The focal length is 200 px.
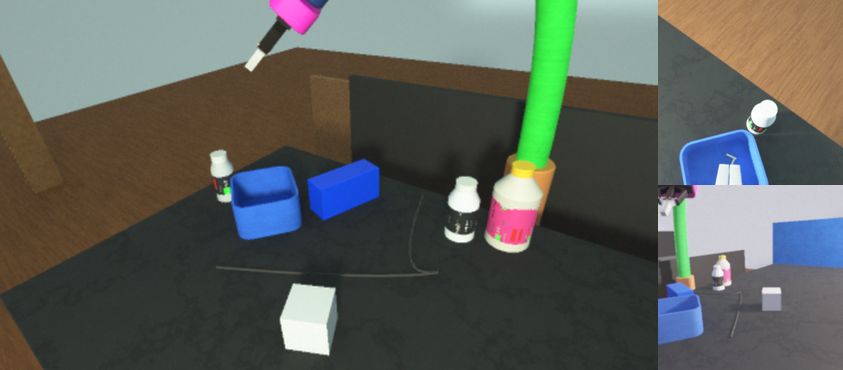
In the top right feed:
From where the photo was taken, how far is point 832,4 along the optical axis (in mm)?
1896

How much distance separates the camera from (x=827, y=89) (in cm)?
151.4

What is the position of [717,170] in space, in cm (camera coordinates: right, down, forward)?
(-6.2, 14.6, 36.4)

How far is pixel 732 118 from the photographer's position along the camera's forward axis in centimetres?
41.4

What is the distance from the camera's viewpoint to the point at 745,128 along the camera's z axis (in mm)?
410

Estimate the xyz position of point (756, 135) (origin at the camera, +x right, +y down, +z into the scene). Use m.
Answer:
(0.012, 0.087, 0.408)

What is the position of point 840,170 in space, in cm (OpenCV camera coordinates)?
(17.5, 15.5, 40.7)

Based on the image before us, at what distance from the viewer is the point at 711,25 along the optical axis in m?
1.592

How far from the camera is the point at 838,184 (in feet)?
1.299

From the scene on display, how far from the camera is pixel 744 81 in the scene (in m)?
0.454

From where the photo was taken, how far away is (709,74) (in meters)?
0.447

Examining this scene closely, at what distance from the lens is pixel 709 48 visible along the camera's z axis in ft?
4.919
